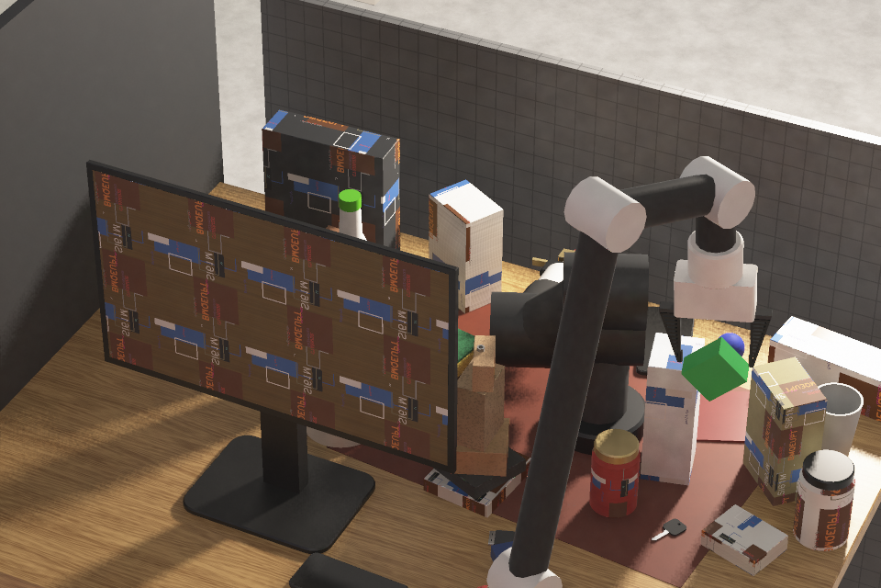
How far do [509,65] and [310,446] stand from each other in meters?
0.724

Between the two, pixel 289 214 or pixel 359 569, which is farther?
pixel 289 214

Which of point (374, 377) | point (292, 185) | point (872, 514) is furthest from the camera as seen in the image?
point (292, 185)

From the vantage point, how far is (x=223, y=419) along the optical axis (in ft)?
11.660

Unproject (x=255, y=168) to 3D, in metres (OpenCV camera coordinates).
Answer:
(-0.391, -0.265, 5.426)

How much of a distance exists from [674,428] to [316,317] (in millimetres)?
522

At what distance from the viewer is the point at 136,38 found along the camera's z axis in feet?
11.949

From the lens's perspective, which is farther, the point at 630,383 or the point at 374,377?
the point at 630,383

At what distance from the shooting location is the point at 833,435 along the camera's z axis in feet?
11.306

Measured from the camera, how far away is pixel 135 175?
3.214 metres

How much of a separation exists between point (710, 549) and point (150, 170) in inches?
40.80

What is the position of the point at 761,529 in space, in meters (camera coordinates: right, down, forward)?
(0.417, 0.306, 3.338)

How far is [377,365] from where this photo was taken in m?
3.202

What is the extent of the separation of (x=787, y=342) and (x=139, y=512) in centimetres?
93.0

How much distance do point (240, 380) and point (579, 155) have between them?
821 millimetres

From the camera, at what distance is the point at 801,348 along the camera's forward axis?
3575 millimetres

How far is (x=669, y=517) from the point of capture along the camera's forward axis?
3.394 metres

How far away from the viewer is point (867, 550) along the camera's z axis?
410.7cm

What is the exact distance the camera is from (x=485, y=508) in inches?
133.19

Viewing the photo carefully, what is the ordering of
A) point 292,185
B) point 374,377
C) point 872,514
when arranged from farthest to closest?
point 292,185 > point 872,514 > point 374,377

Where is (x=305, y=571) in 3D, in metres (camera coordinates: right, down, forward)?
(-0.174, 0.356, 3.299)

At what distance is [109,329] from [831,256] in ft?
3.642
